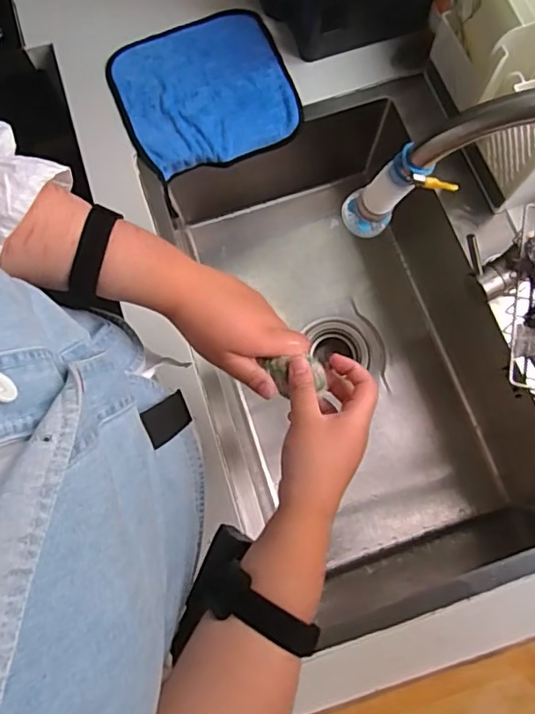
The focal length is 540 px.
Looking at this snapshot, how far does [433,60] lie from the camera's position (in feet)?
2.305

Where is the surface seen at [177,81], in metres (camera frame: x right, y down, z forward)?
(-0.131, -0.401, 0.744)

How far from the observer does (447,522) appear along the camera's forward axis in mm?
821

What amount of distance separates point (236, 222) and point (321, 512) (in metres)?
0.607

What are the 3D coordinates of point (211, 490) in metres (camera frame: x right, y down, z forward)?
(-0.059, 0.136, 0.582)

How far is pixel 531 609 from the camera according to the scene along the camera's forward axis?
63.7 centimetres

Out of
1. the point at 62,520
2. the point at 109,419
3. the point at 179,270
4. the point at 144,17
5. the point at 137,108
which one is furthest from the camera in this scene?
the point at 144,17

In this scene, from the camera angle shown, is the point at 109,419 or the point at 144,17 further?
the point at 144,17

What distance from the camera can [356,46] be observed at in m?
0.757

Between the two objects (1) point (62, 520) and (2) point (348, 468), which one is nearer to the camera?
(1) point (62, 520)

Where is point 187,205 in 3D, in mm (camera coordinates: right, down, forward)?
(-130, -249, 859)

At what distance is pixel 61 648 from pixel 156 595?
6.9 centimetres

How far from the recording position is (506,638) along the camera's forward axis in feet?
2.057

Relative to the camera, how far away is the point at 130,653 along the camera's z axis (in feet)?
0.778

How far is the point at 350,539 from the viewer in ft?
2.727

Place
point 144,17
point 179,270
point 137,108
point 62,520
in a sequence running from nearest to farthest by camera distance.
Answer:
point 62,520
point 179,270
point 137,108
point 144,17

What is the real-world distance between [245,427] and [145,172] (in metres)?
0.399

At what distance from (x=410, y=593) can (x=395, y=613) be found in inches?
1.07

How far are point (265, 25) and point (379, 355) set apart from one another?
53.7cm

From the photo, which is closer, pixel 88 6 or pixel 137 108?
pixel 137 108

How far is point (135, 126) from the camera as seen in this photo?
0.729 m

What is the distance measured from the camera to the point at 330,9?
0.725 metres

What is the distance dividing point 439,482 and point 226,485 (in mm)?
362
